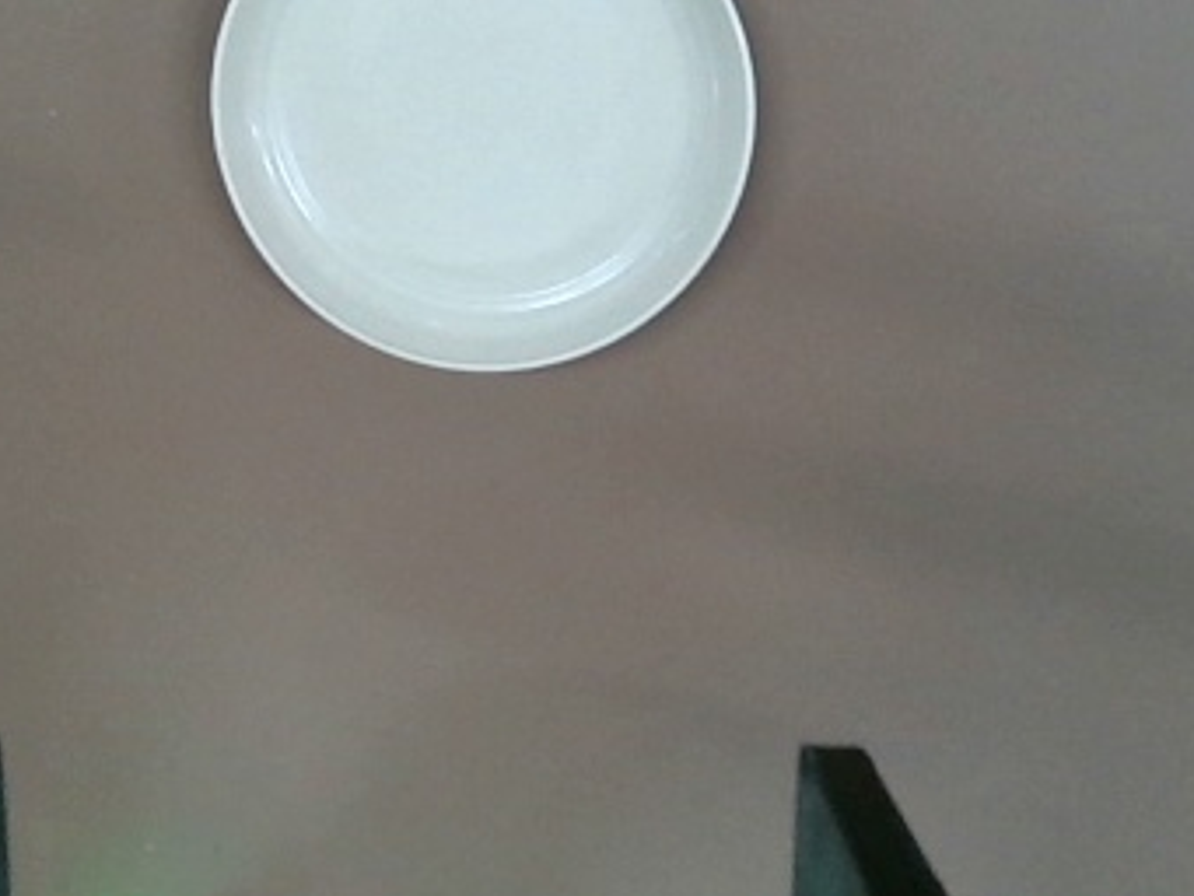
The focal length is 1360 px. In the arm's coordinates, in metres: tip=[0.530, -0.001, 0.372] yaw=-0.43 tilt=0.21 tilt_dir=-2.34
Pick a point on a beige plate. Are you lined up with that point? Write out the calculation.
Beige plate: at (484, 106)
Where the gripper would land: (532, 138)
Error right in the picture ~ -0.018 m
Error up in the picture ~ 0.012 m
Picture right, in the arm's axes = (cos(yaw), sin(yaw)) = (cos(-0.43), sin(-0.43)) = (0.909, -0.417)
Picture up, in the arm's axes = (-sin(yaw), cos(yaw)) = (0.417, 0.909)
Move = error right * picture right + error up * picture up = -0.018 * (0.909, -0.417) + 0.012 * (0.417, 0.909) = (-0.011, 0.018) m
Target = tip + move = (0.530, -0.001) + (-0.011, 0.018) = (0.519, 0.017) m
Length of the move = sqrt((-0.011)**2 + 0.018**2) = 0.021 m
Lined up (within 0.02 m)? 0.021 >= 0.02, so no
